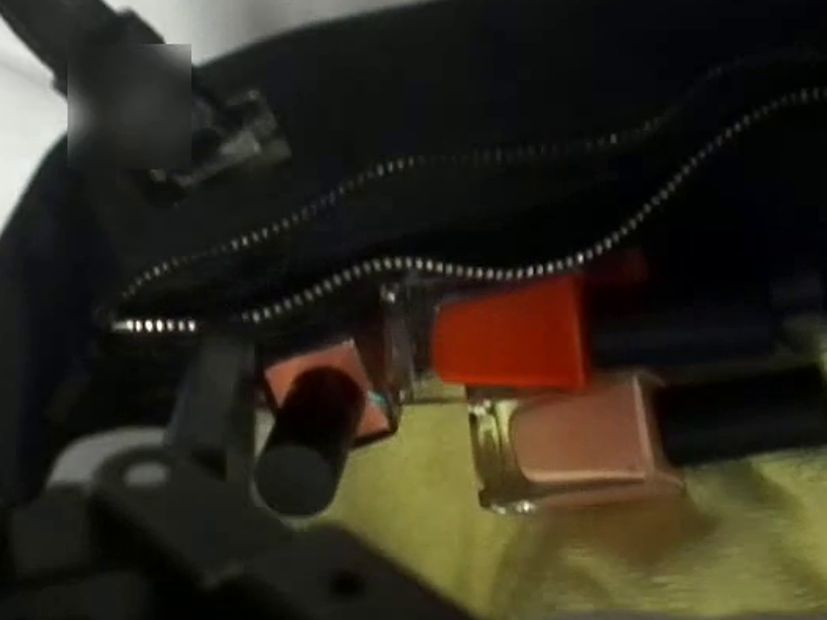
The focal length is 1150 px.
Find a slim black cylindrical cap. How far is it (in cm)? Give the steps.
Position in the image: (750, 415)
Edges: (739, 377), (751, 454)
Apparent size = √((751 - 739)² + (454 - 377)²) = 78 px
Real size ≈ 1.7 cm
Distance = focal length × real size / apparent size = 1150 × 1.7 / 78 = 25.1 cm
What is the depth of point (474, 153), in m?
0.213
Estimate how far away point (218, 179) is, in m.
0.204
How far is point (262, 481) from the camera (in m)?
0.224
